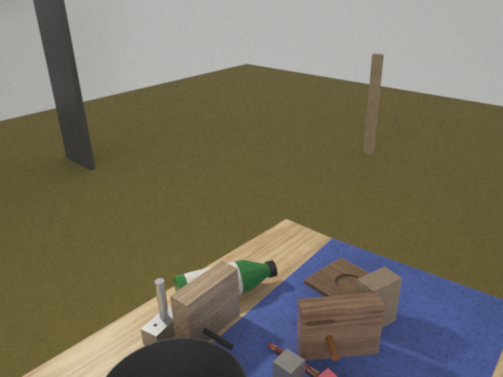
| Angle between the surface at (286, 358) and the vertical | 90° |
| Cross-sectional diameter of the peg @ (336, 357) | 0.4 inches |
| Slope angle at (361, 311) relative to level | 89° |
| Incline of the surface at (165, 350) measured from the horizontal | 84° |
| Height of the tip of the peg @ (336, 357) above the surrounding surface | 1.5 inches |
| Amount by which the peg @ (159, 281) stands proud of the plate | 2.7 inches |
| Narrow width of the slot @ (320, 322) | 0.4 inches |
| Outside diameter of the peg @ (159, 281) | 0.6 inches |
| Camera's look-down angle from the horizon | 26° |
